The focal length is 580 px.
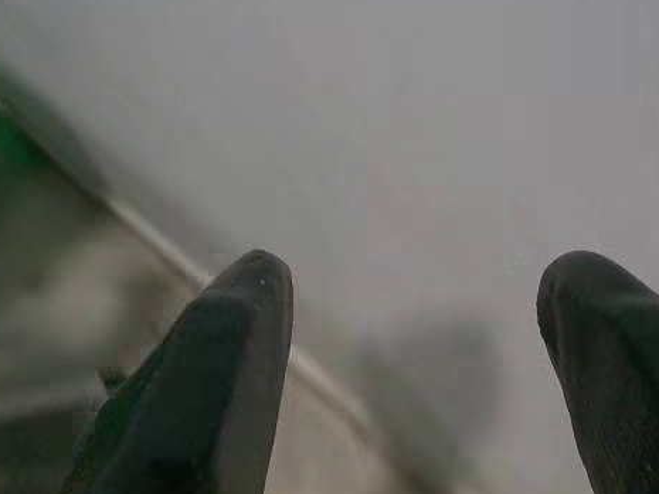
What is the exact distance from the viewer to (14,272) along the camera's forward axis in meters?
0.927

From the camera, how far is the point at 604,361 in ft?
0.246

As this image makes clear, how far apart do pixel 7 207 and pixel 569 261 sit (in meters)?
1.053

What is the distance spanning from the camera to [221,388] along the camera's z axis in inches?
2.51

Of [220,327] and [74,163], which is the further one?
[74,163]

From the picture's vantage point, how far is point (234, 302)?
0.076m

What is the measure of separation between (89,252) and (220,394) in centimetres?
92.2

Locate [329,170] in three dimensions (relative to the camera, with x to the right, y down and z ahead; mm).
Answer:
(0, -37, 277)

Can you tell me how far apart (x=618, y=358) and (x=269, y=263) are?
0.184ft

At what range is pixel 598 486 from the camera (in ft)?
0.260

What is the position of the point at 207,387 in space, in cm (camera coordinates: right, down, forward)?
(-1.3, 1.5, 6.4)

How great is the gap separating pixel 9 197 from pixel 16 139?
0.099 m

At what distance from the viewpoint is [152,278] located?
2.879 feet

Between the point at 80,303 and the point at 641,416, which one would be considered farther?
the point at 80,303

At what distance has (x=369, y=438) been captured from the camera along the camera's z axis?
73.1 centimetres

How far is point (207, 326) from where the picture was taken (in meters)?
0.072

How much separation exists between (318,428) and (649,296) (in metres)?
0.733

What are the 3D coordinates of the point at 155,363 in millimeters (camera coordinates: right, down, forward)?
(-21, 14, 69)

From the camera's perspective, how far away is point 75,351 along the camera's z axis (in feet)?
2.829

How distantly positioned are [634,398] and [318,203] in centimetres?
25.6
